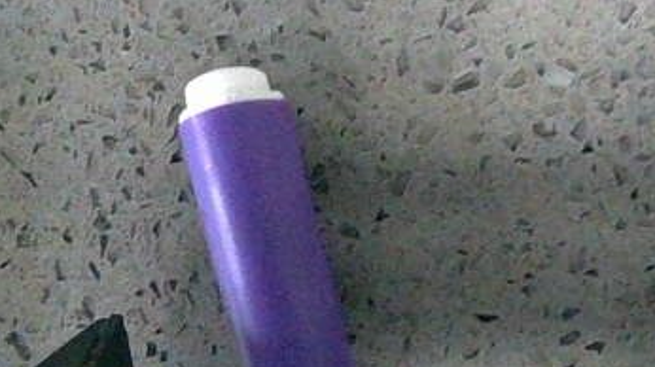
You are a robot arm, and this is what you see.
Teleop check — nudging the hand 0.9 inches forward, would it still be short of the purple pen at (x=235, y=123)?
No
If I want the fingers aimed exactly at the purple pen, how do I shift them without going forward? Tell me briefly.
Correction is 0.9 inches left and 1.1 inches up.
